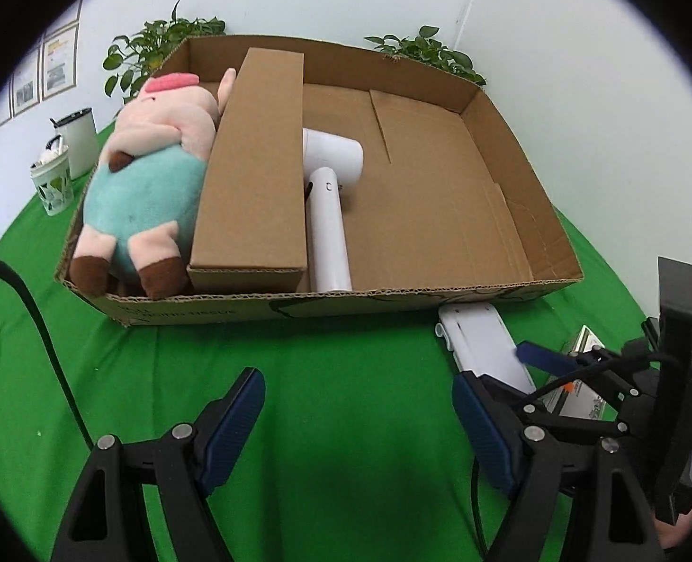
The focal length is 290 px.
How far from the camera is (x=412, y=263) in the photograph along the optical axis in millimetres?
247

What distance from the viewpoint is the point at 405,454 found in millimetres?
155

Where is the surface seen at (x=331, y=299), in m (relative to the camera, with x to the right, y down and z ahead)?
(-0.008, 0.011, 0.163)

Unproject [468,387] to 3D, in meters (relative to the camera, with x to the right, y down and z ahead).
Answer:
(0.046, 0.040, 0.096)

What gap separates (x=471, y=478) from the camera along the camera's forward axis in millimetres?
148

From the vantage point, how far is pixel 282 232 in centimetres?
14.2

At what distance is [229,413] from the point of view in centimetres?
7.9

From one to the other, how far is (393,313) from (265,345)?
10.3 cm

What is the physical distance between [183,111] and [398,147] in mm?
245

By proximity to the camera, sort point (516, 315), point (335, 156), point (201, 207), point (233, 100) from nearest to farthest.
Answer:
point (201, 207), point (233, 100), point (335, 156), point (516, 315)

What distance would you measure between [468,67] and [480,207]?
869mm

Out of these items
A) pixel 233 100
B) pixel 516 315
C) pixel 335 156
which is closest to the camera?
pixel 233 100

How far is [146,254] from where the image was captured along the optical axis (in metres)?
0.12

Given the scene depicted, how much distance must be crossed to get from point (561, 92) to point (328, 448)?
90.5 cm

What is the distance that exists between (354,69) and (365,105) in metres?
0.06

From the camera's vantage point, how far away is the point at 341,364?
0.19 meters

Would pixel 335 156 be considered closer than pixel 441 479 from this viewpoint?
No

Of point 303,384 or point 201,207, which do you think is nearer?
point 201,207

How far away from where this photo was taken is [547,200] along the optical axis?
266 mm

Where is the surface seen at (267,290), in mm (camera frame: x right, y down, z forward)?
(-42, 5, 151)

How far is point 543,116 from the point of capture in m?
0.57

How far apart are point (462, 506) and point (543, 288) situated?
0.20m

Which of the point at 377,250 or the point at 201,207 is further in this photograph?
the point at 377,250
